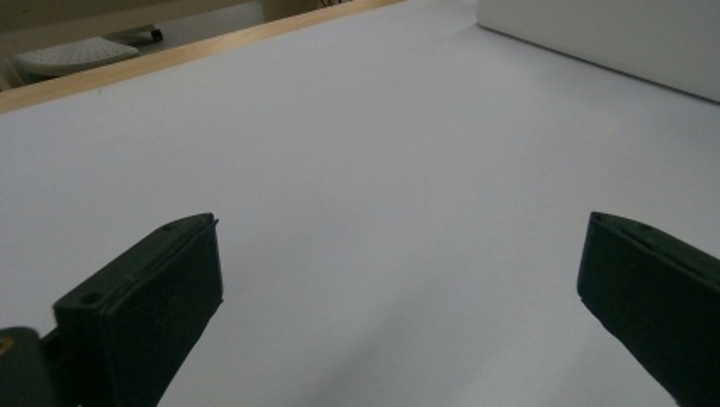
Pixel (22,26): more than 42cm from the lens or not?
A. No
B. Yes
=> B
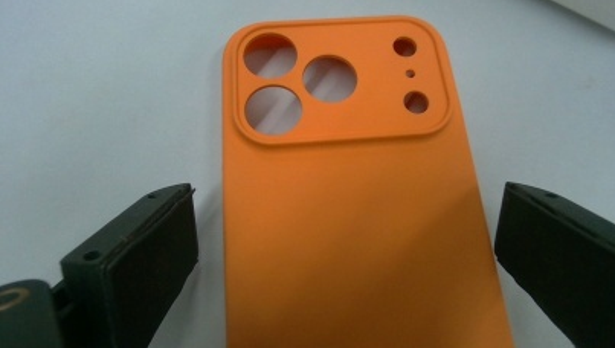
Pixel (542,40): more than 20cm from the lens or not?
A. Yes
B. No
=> B
